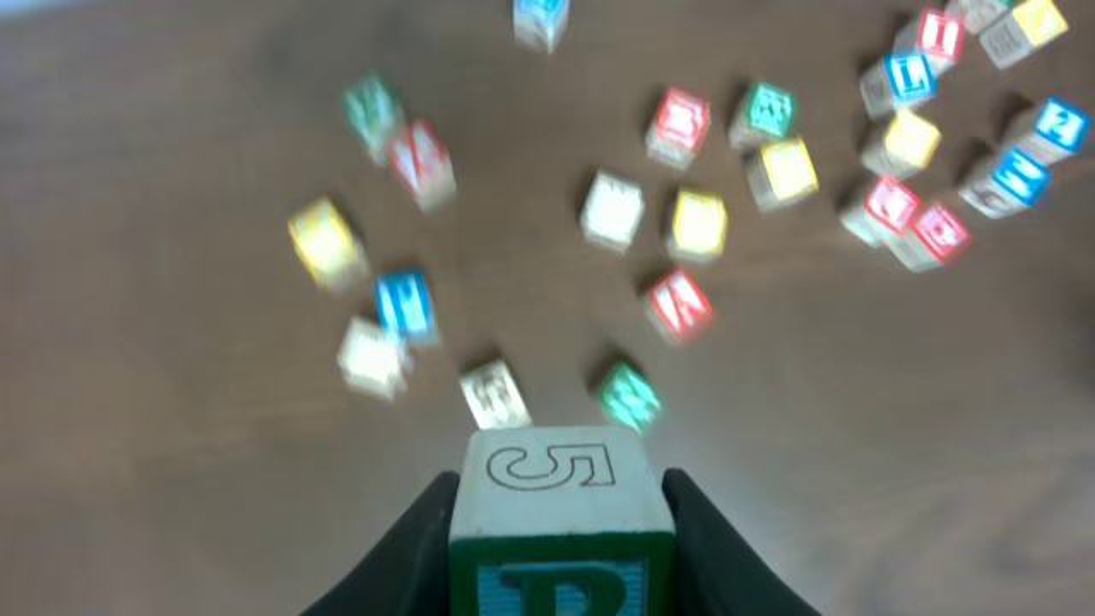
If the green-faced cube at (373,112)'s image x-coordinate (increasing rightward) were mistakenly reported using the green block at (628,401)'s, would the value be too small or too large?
Too large
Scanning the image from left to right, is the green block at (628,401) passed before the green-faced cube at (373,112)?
No
